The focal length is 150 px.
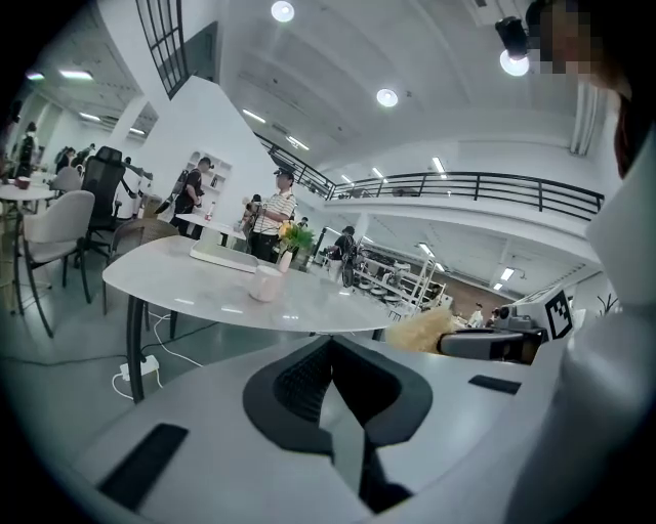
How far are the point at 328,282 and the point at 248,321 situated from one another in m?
0.803

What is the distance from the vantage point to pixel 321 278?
3.801ft

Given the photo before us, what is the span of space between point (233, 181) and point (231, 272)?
3.494 m

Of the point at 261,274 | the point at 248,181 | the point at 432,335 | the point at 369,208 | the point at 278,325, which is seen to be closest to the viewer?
the point at 432,335

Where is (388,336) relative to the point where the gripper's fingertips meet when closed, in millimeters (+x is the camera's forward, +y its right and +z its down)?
(62, 65, 40)

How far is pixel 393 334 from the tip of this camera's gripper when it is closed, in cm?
9.7

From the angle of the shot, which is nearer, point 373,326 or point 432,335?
point 432,335

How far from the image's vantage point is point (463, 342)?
0.122 meters

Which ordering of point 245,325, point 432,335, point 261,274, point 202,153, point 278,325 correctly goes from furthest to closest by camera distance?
1. point 202,153
2. point 261,274
3. point 278,325
4. point 245,325
5. point 432,335

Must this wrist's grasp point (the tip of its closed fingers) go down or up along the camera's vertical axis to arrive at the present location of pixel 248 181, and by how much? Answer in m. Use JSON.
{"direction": "up", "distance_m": 1.914}

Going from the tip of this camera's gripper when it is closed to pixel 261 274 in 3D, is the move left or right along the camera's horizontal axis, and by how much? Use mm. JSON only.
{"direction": "left", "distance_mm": 212}

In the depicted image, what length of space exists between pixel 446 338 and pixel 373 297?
11.785 ft

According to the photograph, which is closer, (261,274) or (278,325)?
(278,325)

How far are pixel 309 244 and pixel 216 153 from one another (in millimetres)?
3578

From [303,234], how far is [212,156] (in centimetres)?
351.8

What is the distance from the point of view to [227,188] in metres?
2.895

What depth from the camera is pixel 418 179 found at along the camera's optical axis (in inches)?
133.80

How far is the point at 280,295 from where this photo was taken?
0.558m

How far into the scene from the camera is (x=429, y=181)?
10.103 ft

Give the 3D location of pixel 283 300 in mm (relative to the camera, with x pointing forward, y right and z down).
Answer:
(528, -163, 143)

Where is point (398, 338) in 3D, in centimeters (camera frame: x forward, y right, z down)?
(16.4, 8.2, 9.3)

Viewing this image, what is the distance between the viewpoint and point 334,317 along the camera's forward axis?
56.1 centimetres

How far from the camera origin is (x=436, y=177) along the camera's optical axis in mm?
3026

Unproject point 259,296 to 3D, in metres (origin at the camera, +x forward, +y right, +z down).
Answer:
(0.443, -0.212, 0.111)

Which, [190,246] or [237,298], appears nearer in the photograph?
[237,298]

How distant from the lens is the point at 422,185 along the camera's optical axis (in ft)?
10.570

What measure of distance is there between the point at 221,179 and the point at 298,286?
3.508 m
